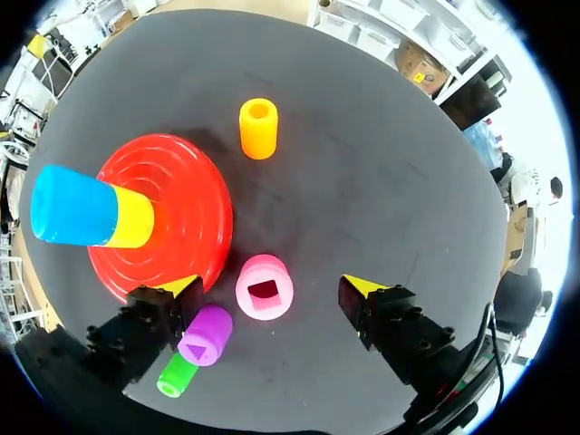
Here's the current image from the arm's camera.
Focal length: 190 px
Using depth, how far is pixel (x=385, y=284) from pixel (x=254, y=227), in m? Digits only.
=> 0.143
What depth does the camera see pixel (x=254, y=227) at, in m? Digits only.
=> 0.162
how far away is pixel (x=132, y=283) from the camera in this shot
(in m) Digits only.
=> 0.122
Tell me how far into the scene pixel (x=381, y=194) sits, measured from the camera. (in m) Digits only.
=> 0.175
